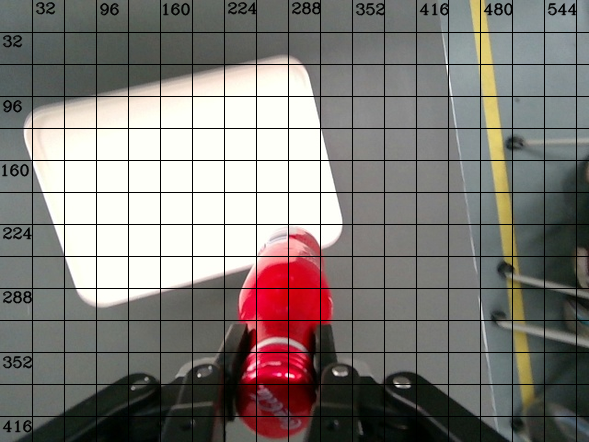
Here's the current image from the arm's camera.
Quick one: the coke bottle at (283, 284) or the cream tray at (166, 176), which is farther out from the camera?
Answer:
the cream tray
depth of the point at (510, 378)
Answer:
1668 millimetres
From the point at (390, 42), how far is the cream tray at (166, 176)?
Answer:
367 millimetres
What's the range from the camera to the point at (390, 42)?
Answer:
503 millimetres
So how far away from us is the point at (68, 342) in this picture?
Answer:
487 millimetres
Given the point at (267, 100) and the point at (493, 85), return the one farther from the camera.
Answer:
the point at (493, 85)
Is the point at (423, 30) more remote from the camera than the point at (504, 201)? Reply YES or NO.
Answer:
NO
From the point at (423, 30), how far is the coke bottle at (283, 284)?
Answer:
493 millimetres
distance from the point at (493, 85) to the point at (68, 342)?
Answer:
1737 millimetres
